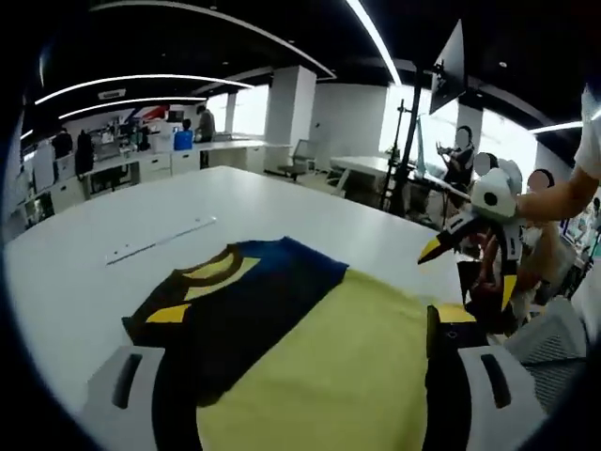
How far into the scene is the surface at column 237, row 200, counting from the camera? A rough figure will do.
23 in
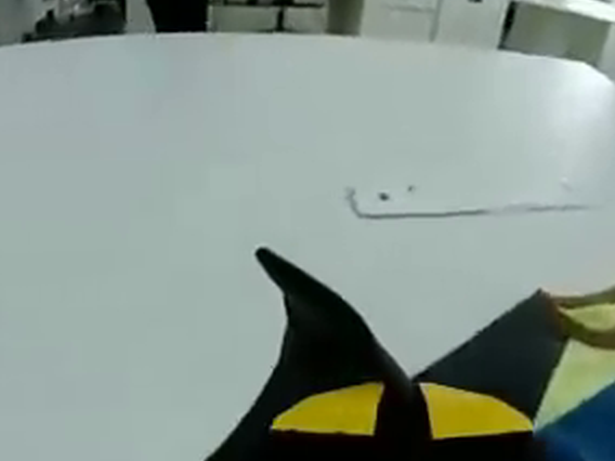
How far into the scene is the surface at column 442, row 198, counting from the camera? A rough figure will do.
18 in
